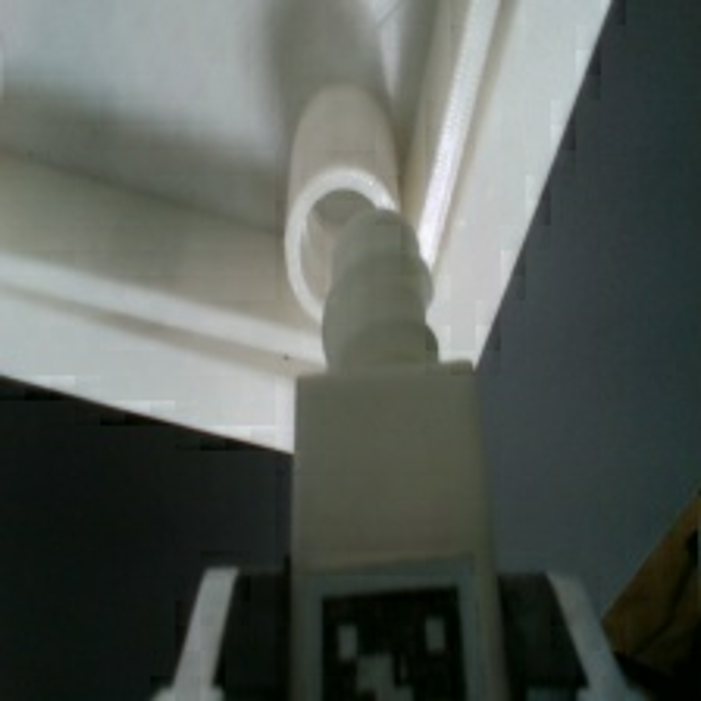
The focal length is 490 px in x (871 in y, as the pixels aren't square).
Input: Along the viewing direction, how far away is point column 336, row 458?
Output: 78 mm
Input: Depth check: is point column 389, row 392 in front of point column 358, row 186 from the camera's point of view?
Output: Yep
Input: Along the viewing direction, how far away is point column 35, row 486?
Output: 213 mm
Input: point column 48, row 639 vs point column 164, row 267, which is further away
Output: Point column 48, row 639
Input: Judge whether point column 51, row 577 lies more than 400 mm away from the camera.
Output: Nope
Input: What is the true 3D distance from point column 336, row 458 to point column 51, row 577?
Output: 226 mm
